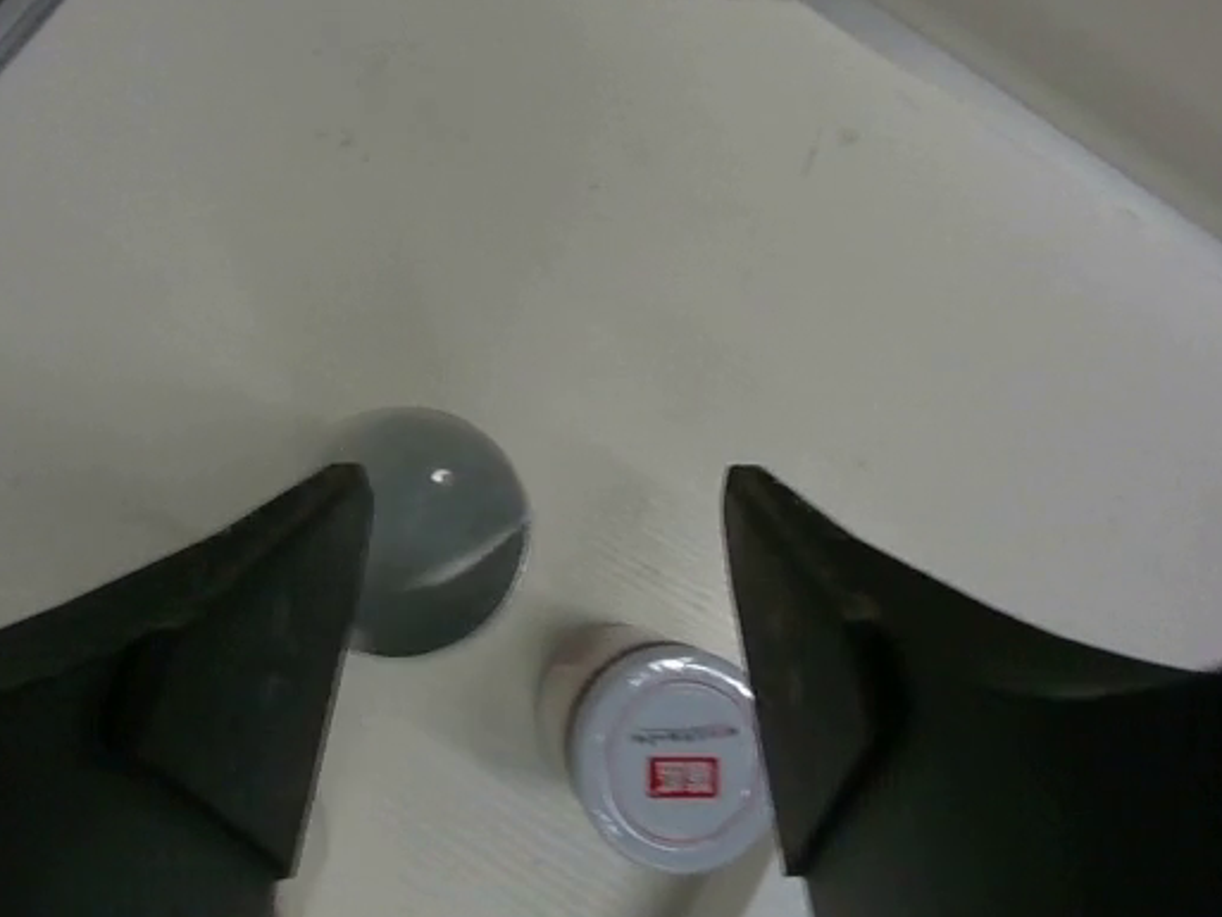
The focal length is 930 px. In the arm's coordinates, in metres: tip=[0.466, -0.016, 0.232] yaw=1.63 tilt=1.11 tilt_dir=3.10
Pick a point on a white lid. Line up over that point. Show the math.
White lid: at (665, 763)
Going straight down, the gripper lands at: (492, 519)
Gap right in the image: about 0.056 m
Gap up in the image: about -0.063 m
Image right, in the arm's axes = (cos(yaw), sin(yaw)) = (cos(1.63), sin(1.63)) = (-0.059, 0.998)
Image up, in the arm's axes = (-sin(yaw), cos(yaw)) = (-0.998, -0.059)
Move = gap right * image right + gap up * image up = 0.056 * (-0.059, 0.998) + (-0.063) * (-0.998, -0.059) = (0.060, 0.060) m
Target = tip + move = (0.466, -0.016) + (0.060, 0.060) = (0.526, 0.044) m
Length of the move = sqrt(0.060^2 + 0.060^2) = 0.085 m
Lined up before the move (within 0.02 m)? 0.085 >= 0.02, so no
